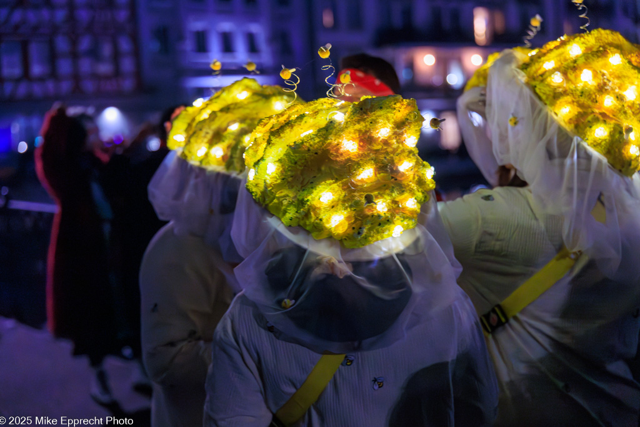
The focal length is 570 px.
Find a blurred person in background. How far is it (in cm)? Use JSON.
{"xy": [79, 242], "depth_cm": 317.7}
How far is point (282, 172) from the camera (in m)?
1.714
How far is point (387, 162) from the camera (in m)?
1.705
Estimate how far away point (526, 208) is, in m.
2.207
